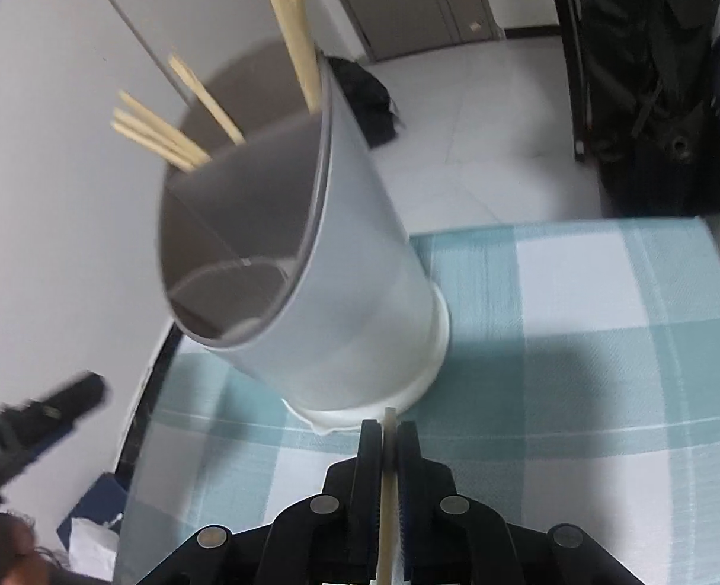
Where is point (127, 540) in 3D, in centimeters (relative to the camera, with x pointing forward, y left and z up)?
(21.4, 21.1, -20.3)

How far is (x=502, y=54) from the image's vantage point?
5.062ft

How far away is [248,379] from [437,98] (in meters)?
1.512

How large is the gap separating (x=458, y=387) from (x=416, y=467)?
10.7 centimetres

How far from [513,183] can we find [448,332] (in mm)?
841

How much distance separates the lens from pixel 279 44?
12.8cm

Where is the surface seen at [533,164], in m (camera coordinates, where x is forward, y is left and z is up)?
(0.909, -0.479, 0.376)

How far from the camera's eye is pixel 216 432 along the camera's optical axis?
9.64 inches

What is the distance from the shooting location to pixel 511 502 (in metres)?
0.141

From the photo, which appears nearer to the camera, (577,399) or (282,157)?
(282,157)

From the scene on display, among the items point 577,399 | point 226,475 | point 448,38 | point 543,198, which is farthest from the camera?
point 448,38

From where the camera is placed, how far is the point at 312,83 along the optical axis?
0.376ft

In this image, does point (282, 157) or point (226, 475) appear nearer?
point (282, 157)

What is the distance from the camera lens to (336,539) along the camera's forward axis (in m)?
0.068

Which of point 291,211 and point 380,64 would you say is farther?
point 380,64

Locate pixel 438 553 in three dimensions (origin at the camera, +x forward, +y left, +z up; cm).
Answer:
(6.1, -1.6, -5.4)

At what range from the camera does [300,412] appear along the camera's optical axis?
0.653 ft

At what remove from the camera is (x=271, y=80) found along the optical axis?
0.142 metres

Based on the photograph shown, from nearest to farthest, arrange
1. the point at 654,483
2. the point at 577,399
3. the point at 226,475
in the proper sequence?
1. the point at 654,483
2. the point at 577,399
3. the point at 226,475

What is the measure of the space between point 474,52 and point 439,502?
7.368 feet

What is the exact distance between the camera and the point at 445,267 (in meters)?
0.248

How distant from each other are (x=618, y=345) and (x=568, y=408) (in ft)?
0.156

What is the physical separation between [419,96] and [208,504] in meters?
1.684
